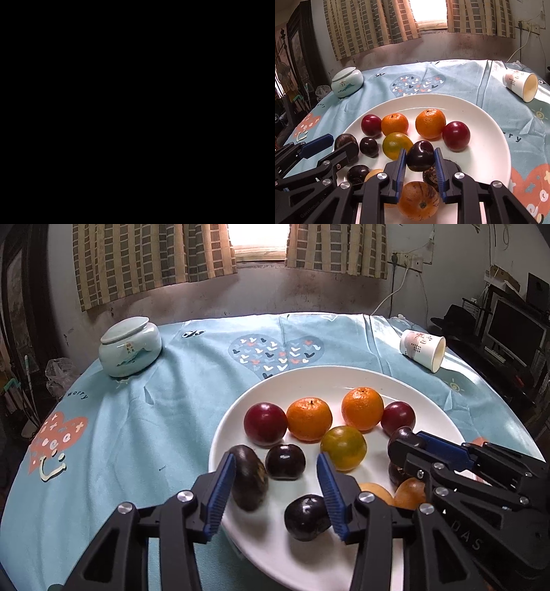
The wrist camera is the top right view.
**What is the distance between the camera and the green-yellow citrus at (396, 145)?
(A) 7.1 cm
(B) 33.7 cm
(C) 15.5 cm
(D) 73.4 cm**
C

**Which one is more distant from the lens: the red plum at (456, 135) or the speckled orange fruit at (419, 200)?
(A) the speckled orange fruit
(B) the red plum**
B

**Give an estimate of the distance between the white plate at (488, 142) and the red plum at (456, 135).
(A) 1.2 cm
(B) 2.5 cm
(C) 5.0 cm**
C

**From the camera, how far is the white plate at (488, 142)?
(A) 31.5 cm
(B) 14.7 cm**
B

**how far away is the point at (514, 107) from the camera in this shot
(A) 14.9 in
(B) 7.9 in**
B

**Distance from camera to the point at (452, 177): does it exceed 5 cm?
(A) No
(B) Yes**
B

